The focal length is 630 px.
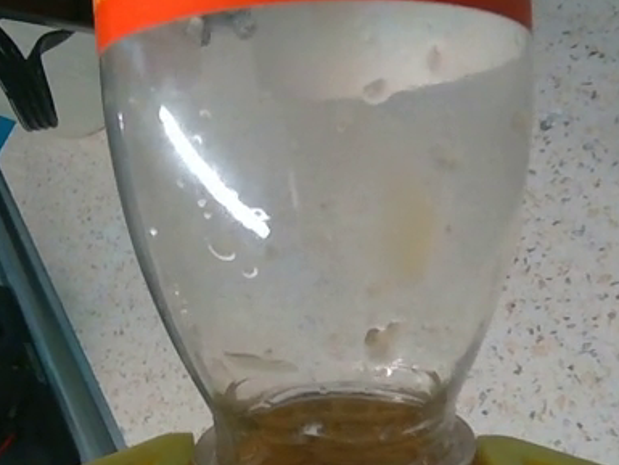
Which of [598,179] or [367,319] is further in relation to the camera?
[598,179]

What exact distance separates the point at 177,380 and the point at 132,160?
0.984 ft

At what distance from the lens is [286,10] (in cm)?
6.8

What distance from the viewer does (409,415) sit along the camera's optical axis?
0.08m

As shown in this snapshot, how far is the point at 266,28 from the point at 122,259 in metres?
0.38

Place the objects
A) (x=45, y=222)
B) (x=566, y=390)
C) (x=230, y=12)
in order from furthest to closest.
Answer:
(x=45, y=222) → (x=566, y=390) → (x=230, y=12)

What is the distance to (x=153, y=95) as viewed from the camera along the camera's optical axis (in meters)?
0.08

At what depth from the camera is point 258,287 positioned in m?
0.08

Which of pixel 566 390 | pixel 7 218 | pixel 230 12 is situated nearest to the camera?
pixel 230 12

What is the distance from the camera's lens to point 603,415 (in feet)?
0.71

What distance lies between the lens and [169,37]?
0.237 ft

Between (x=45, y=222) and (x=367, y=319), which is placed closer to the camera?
(x=367, y=319)

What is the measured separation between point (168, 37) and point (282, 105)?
0.01m

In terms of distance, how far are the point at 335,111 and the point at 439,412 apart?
0.139 ft

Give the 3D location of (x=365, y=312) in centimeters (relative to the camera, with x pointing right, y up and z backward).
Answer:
(0.7, -1.0, -7.7)

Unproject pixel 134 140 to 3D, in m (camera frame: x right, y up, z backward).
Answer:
(-0.022, 0.012, -0.080)

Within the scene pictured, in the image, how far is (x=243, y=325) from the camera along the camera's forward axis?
7.9cm

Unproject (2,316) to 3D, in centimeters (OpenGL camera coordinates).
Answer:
(-23.9, -6.5, -49.5)

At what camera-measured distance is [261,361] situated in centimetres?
8.0

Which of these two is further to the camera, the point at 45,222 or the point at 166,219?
the point at 45,222

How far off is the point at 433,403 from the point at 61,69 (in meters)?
0.41

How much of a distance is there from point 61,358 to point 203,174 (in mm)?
403

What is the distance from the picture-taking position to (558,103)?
0.26 metres
